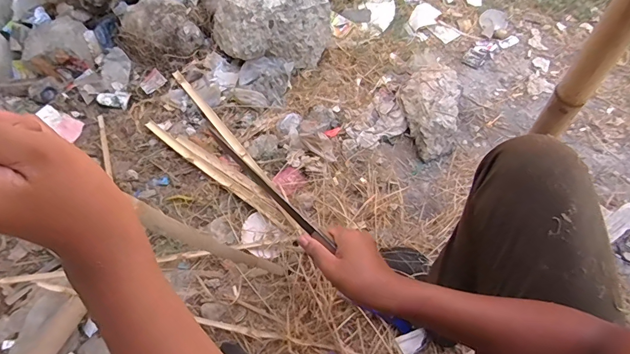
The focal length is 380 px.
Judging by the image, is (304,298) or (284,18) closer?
(304,298)

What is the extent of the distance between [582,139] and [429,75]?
1.492 ft

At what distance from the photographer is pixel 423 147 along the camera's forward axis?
3.310 ft

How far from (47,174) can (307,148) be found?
2.761ft

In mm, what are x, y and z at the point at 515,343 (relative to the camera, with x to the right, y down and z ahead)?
(206, 170, 382)

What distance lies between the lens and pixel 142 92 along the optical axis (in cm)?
119.1

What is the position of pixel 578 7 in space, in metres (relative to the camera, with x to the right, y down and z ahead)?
(0.911, -0.584, 1.286)

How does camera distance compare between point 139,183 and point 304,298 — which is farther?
point 139,183

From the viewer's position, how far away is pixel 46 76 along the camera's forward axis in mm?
1241

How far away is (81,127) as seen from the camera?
113.1 centimetres

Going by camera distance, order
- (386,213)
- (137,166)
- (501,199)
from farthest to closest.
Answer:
(137,166) > (386,213) > (501,199)

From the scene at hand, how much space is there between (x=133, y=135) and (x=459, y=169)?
0.916 m

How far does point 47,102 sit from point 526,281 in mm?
1308

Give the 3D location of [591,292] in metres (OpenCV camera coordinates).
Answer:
(0.306, 0.128, 0.409)

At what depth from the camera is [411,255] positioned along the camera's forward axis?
0.841 metres

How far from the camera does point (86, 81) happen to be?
3.989 feet

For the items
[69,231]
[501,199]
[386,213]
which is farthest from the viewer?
[386,213]

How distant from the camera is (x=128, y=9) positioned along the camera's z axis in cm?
118.9

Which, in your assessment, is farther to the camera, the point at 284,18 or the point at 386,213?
the point at 284,18

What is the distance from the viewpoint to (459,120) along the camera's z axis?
1101 millimetres

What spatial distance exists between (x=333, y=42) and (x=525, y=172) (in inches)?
37.77

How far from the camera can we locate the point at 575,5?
1292mm

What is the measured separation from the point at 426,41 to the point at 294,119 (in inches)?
21.26
